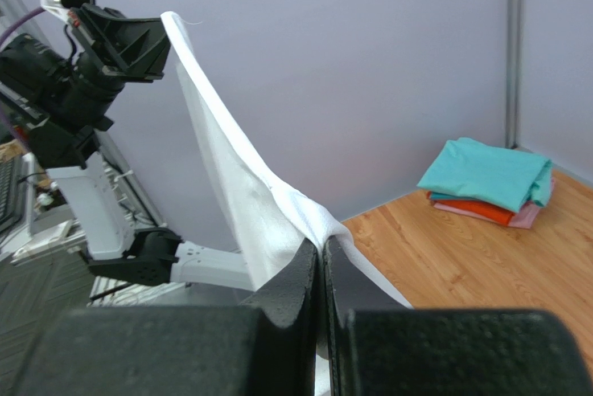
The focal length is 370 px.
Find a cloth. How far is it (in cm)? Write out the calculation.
Pixel: (500, 175)
Edge pixels: (434, 160), (549, 189)
Span in the image = √((549 − 434)² + (189 − 160)²) = 119 px
Actual span ≈ 26.5 cm
Depth = focal length × actual span / span in the image = 370 × 26.5 / 119 = 82.4 cm
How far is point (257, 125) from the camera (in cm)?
82.7
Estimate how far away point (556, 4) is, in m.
0.800
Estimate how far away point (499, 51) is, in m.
0.955
